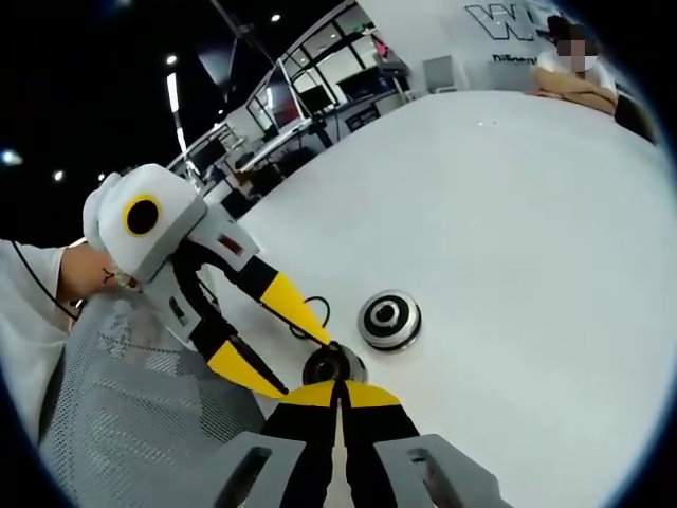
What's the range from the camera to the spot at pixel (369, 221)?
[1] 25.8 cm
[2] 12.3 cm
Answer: 1
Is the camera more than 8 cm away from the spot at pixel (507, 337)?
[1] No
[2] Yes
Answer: 2
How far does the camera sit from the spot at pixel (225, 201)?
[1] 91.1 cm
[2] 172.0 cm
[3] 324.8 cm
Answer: 3
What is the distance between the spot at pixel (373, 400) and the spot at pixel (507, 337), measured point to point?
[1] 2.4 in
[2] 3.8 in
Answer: 2
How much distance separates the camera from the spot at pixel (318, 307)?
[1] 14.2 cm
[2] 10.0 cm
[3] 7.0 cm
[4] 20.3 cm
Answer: 4
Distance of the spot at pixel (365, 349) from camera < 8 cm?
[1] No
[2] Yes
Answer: 1
